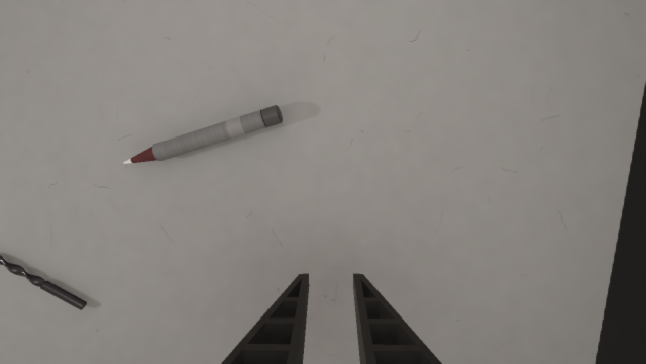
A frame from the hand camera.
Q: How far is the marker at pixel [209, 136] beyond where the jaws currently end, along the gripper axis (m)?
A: 0.10 meters.
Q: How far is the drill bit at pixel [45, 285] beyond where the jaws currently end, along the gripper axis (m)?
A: 0.10 meters.
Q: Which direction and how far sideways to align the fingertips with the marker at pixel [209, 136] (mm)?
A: 77 millimeters to the left.
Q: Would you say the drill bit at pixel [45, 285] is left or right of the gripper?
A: Left.
